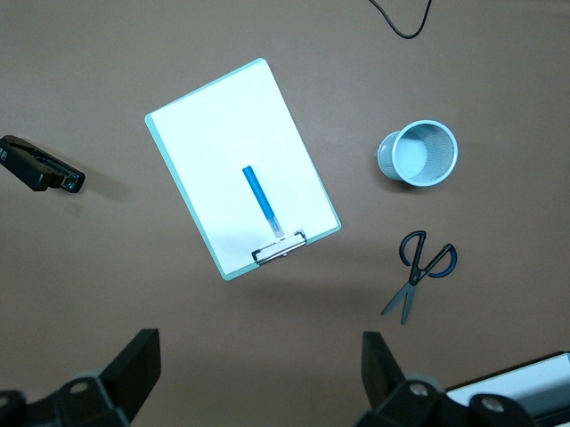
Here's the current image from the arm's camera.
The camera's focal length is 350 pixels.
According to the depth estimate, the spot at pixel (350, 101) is 558 mm from the camera.
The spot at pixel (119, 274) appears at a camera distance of 600 mm.
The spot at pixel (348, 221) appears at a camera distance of 577 mm.
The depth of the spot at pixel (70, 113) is 576 mm.
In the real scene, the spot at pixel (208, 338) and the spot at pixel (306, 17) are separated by 564 mm, point to point.
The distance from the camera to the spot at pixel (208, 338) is 606 mm.
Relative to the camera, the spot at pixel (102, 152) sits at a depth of 581 mm.
